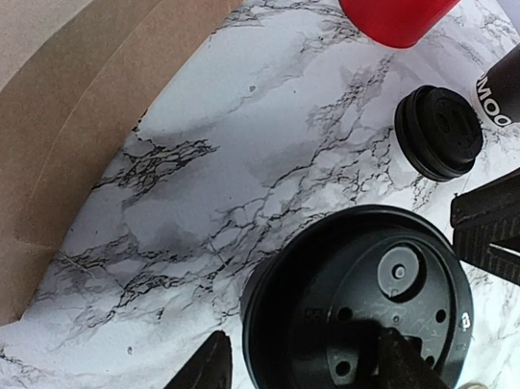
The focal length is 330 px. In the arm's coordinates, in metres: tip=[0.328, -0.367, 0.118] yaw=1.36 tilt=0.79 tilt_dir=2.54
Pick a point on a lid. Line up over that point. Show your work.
Lid: pixel (439, 133)
Going straight down, the gripper lands at: (304, 345)
Error right in the picture ≈ 0.149 m
Error up in the picture ≈ 0.127 m
Picture right, in the arm's axes = (cos(yaw), sin(yaw)) = (cos(1.36), sin(1.36)) = (0.209, 0.978)
Picture up, in the arm's axes = (-sin(yaw), cos(yaw)) = (-0.978, 0.209)
Move = error right * picture right + error up * picture up = 0.149 * (0.209, 0.978) + 0.127 * (-0.978, 0.209) = (-0.093, 0.172) m
New position = tip + move = (0.328, -0.367) + (-0.093, 0.172) = (0.235, -0.195) m
Length of the move = sqrt((-0.093)^2 + 0.172^2) = 0.196 m
Lined up already (within 0.02 m)? 0.196 >= 0.02, so no
